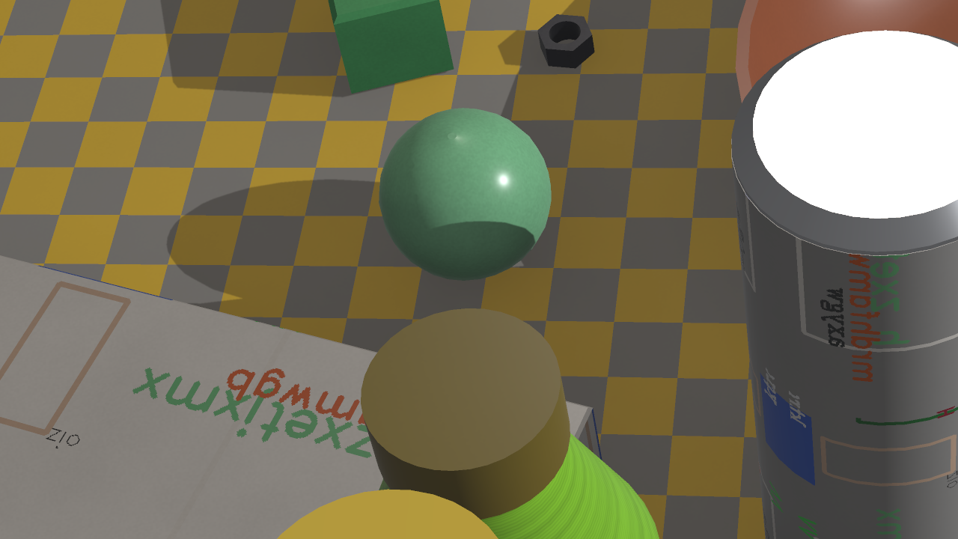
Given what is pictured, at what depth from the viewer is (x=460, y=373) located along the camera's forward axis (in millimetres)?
355

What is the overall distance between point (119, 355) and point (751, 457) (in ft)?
0.48

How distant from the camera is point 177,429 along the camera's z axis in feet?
1.75

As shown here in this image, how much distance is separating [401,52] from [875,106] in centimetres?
22.2

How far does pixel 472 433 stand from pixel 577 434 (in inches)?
6.71

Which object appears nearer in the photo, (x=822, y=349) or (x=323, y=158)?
(x=822, y=349)

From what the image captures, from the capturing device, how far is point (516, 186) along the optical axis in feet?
1.83

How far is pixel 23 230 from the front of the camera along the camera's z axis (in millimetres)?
616

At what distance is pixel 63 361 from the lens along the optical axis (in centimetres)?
54.9

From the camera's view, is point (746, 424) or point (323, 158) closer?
point (746, 424)

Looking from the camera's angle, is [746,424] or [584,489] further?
[746,424]

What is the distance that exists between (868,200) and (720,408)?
14.9cm

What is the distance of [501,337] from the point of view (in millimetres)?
358

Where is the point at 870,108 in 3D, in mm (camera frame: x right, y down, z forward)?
(69, -28, 421)

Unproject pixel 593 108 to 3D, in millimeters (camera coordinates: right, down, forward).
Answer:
(30, -41, 615)

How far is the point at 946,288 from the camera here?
1.358 ft

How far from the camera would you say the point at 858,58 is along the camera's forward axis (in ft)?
1.41
